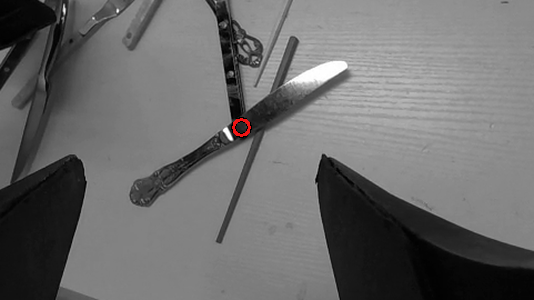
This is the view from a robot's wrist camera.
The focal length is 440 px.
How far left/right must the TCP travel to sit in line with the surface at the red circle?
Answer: For the fingers to line up with the surface at the red circle, the hand should shift 24 millimeters right.
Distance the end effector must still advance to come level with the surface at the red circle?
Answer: Looking down the gripper's axis, the fingertips are behind the surface at the red circle by 148 millimeters.
